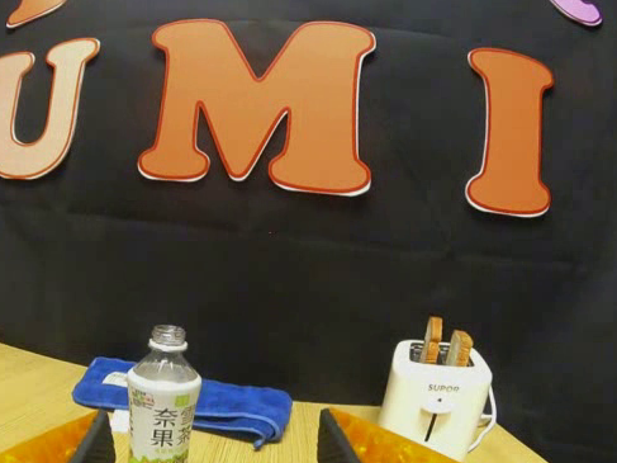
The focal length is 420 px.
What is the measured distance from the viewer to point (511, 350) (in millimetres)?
601

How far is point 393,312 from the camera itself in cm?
60.2

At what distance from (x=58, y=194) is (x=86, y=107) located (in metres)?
0.175

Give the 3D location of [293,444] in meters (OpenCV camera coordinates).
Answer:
(-0.004, 0.329, 0.487)

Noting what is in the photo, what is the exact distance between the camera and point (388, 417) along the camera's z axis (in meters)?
0.429

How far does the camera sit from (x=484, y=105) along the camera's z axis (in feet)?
1.894

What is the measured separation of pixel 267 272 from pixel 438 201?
11.14 inches

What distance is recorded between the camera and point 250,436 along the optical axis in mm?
479

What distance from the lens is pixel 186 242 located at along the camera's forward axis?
58.5cm

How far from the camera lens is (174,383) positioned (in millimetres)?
268

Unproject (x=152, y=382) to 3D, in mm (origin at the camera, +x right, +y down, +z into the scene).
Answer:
(-110, 128, 264)

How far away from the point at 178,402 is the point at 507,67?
0.698 m

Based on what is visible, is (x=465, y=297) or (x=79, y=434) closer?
(x=79, y=434)

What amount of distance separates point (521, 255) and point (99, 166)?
692 mm

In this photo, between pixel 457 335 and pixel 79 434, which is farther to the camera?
pixel 457 335

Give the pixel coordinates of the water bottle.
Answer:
(161, 424)

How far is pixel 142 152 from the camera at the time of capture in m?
0.573
